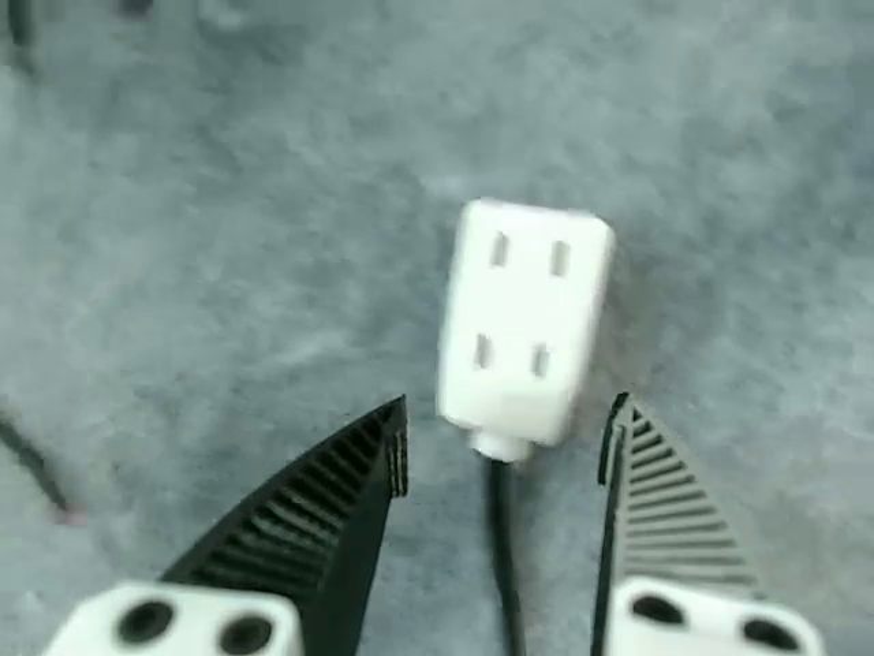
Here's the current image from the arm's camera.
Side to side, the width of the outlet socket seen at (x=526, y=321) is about 1.2 inches.
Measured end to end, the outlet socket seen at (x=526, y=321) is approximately 1.9 inches.
